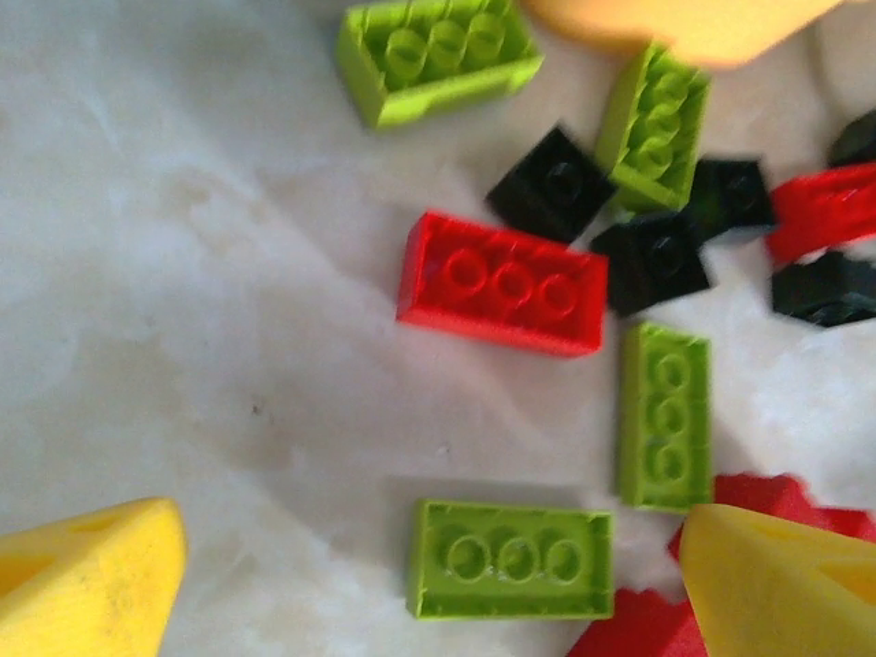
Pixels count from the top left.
depth to the lime oblong brick: 16 centimeters
grip width for the lime oblong brick: 3 centimeters
